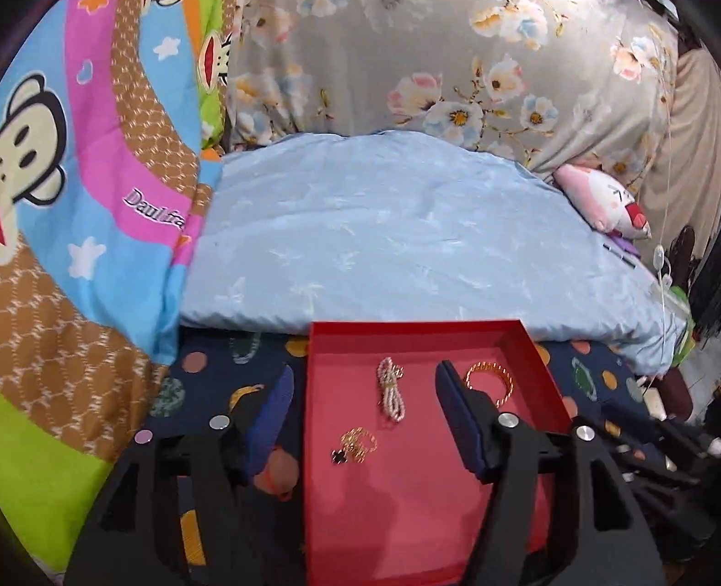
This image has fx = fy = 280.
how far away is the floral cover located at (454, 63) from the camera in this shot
0.647 m or so.
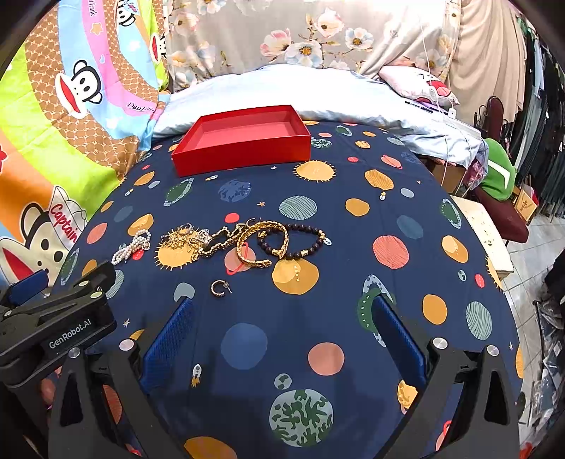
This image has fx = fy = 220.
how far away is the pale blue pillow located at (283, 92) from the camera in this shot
0.669 m or so.
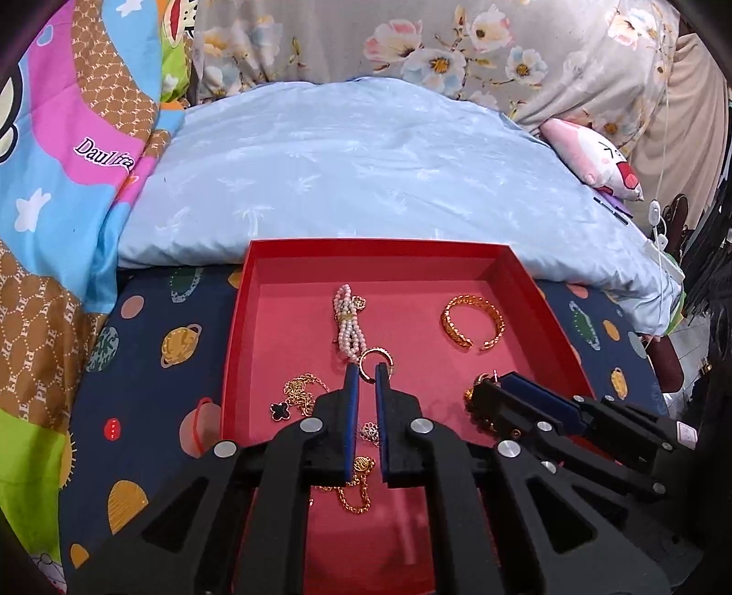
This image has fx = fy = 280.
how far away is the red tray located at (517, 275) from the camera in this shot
0.237 m or so.
